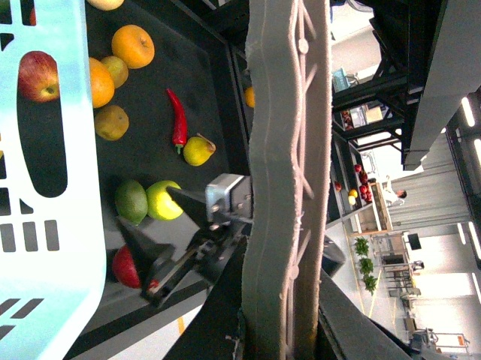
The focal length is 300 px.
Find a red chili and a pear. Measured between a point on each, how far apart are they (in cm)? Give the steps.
Red chili: pixel (178, 120), depth ≈ 72.5 cm
Pear: pixel (200, 150), depth ≈ 72.1 cm
Gap in the image plane ≈ 9.1 cm
Depth gap = 72.5 - 72.1 = 0.4 cm
Total distance = √(gap in the image plane² + depth gap²) = √(9.1² + 0.4²) = 9.1 cm
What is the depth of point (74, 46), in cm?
20.9
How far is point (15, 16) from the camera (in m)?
0.200
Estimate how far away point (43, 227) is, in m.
0.223
